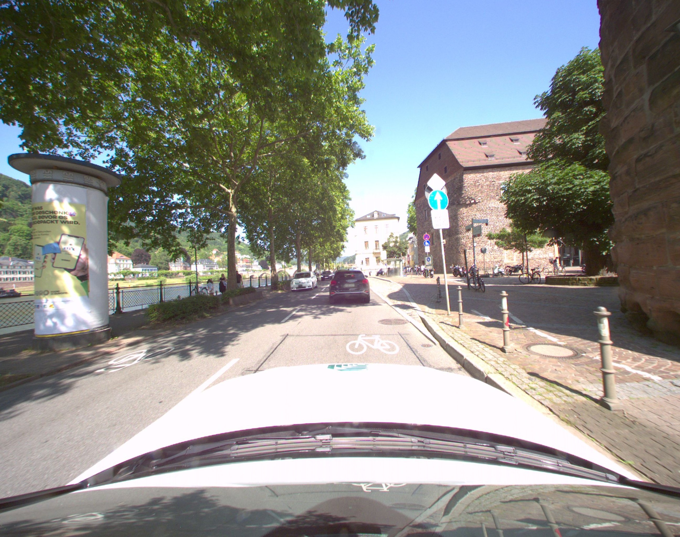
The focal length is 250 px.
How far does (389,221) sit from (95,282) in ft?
202

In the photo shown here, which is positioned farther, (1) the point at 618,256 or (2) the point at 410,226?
(2) the point at 410,226

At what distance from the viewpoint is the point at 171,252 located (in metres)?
16.9

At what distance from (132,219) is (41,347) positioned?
10.3m

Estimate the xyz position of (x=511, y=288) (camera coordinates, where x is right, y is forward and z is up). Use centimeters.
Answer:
(832, 1266, -106)

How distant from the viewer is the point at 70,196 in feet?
19.5

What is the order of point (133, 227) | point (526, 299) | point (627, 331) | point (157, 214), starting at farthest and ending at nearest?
point (157, 214)
point (133, 227)
point (526, 299)
point (627, 331)

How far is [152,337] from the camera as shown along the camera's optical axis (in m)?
6.99

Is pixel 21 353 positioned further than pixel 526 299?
No

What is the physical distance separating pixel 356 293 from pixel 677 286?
8.13 meters

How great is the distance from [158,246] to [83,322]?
37.8 ft

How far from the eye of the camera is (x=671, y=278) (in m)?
3.41

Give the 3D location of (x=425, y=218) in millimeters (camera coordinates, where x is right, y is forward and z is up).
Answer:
(15033, 47373, 8994)

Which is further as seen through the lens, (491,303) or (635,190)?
(491,303)

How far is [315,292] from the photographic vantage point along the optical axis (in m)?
17.7

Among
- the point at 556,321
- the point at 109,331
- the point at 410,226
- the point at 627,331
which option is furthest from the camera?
the point at 410,226

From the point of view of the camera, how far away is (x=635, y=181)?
3925 millimetres

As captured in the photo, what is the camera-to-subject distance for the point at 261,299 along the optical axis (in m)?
15.9

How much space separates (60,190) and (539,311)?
11.9m

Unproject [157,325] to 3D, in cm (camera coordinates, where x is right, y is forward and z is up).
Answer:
(-596, 810, -182)

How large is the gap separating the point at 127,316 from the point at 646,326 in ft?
48.9

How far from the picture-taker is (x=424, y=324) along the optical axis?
6.48m

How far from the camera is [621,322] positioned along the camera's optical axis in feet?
16.2
